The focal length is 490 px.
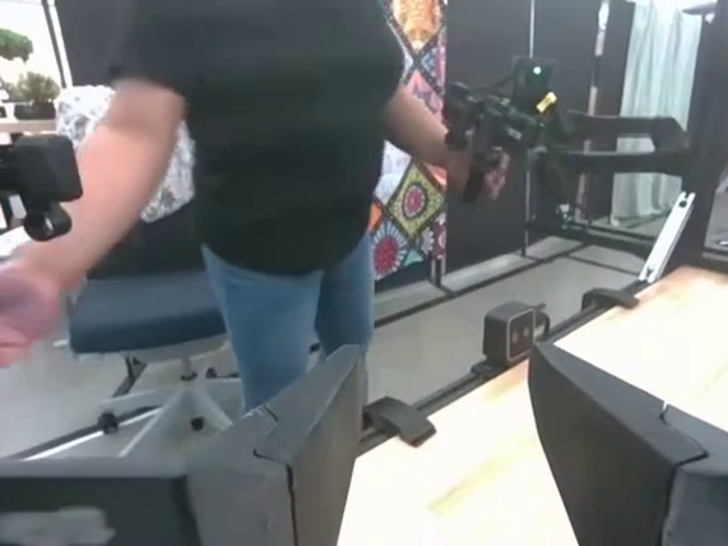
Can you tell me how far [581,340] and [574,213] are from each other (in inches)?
18.31

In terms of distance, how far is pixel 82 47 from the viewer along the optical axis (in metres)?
1.59

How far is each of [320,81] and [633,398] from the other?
0.68m

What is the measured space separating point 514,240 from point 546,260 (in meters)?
0.27

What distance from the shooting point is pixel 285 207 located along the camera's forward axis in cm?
76.6

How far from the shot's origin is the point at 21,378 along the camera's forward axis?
1.96 metres

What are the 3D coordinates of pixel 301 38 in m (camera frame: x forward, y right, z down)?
(0.659, -0.082, -0.309)

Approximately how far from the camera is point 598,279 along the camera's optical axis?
9.955ft

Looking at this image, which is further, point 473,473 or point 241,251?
point 241,251

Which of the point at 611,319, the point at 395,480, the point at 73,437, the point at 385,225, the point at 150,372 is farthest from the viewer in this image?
the point at 385,225

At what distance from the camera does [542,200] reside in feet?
2.95

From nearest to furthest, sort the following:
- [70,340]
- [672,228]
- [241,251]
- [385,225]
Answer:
[672,228]
[241,251]
[70,340]
[385,225]

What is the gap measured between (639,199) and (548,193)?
3.67 m

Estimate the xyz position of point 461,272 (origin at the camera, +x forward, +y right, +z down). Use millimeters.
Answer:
(3173, 640, -5)

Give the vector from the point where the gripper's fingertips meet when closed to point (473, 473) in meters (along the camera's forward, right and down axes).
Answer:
(0.216, 0.055, 0.115)

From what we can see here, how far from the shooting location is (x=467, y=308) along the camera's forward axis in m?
2.66

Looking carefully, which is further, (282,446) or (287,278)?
(287,278)

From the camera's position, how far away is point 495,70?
114.83 inches

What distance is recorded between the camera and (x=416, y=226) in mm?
2799

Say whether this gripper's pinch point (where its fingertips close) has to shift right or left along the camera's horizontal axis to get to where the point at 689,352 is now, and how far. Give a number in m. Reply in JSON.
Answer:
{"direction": "right", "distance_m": 0.305}

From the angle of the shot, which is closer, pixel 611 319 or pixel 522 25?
pixel 611 319

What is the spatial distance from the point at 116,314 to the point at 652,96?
4.09 m

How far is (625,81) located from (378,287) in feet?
9.11

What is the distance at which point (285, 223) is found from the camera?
0.78 metres

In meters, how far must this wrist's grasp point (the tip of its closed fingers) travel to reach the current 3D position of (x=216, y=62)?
0.63

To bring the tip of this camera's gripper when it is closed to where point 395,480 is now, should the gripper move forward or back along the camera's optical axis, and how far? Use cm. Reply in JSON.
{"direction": "forward", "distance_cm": 21.6}

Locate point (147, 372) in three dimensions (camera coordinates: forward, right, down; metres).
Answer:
(1.962, -0.827, 0.383)
